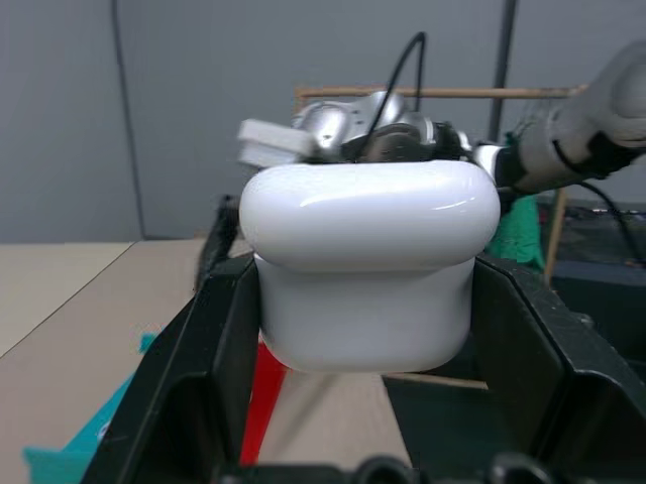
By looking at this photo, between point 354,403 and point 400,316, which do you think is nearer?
point 400,316

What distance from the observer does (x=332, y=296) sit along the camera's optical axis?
8.9 centimetres

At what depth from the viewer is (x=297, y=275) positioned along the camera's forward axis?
88 millimetres

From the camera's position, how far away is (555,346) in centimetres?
6.2

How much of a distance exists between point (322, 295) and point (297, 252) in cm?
1.6

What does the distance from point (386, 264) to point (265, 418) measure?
0.276m

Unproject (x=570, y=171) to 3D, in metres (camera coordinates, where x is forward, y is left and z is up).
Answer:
(0.316, -0.198, 0.058)

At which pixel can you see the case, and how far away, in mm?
(369, 263), 80 mm

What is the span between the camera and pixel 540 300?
0.231 feet

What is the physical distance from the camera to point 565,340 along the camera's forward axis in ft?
0.204

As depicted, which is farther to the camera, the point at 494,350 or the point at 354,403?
the point at 354,403

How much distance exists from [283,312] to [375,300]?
0.83 inches

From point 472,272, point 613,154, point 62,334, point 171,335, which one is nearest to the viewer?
point 171,335

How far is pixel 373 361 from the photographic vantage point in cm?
9.2

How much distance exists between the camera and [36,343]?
41.4 cm

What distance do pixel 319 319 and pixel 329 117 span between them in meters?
0.268

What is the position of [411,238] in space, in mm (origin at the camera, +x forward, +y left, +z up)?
(76, -17, 1)

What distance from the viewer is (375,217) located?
0.075m
